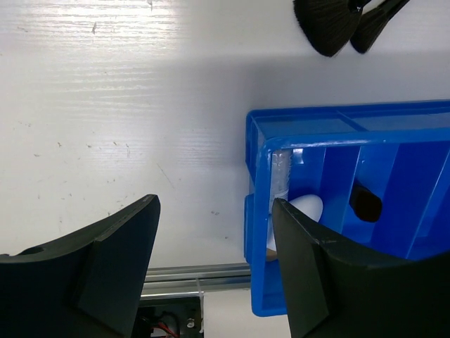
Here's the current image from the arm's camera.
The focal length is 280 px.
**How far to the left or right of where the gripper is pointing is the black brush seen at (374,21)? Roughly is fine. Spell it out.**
right by thirteen centimetres

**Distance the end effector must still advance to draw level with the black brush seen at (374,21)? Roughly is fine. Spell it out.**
seventeen centimetres

